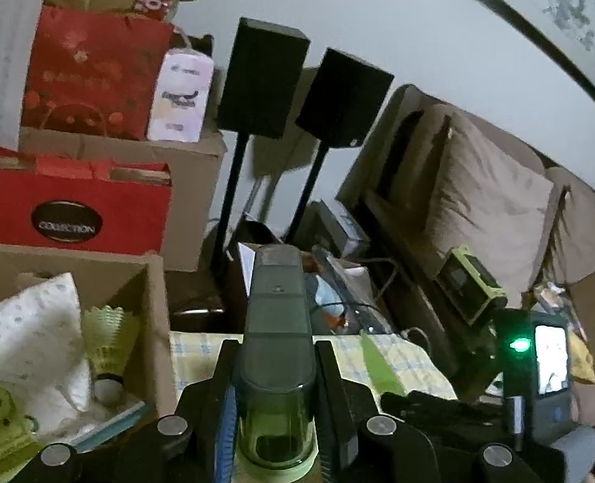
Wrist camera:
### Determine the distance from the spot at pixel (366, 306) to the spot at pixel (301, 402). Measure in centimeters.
65.5 centimeters

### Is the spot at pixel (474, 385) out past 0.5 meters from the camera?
yep

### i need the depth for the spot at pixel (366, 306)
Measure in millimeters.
735 millimeters

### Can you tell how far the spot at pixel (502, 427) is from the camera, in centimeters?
19.1 centimeters

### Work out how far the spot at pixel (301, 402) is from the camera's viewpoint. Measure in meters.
0.099 meters

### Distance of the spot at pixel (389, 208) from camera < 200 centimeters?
yep

